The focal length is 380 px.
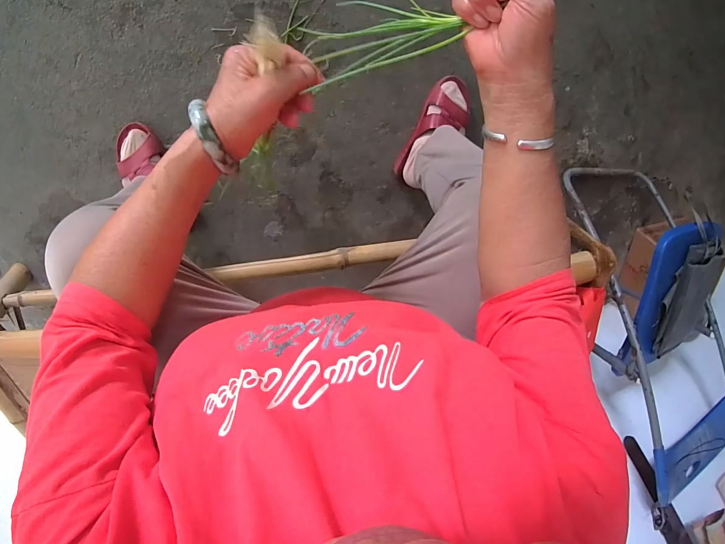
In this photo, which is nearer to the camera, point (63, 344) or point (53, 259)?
point (63, 344)

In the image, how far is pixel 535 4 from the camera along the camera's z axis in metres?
0.191

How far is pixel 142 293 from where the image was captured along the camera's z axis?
0.267m

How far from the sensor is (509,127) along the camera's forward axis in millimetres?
265

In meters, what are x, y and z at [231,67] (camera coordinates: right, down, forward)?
(-0.096, -0.159, 0.249)

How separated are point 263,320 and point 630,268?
53.07 inches

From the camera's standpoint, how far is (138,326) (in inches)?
10.64

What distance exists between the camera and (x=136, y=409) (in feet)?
0.728

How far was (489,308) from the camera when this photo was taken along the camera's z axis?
345 millimetres

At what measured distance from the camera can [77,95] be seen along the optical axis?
20.43 inches

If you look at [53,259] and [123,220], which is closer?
[123,220]

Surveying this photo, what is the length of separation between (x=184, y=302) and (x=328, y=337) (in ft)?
0.645

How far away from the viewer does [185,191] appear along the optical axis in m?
0.263

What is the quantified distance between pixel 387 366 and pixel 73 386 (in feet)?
0.721

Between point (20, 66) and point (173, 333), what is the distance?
0.690 meters

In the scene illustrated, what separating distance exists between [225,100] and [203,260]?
23.56 inches

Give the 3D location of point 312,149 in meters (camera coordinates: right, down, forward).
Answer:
(-0.093, -0.239, 0.708)

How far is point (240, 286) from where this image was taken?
0.848 meters

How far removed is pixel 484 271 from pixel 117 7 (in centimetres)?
74.6

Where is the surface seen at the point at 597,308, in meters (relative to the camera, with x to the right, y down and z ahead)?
(0.475, 0.078, 0.650)
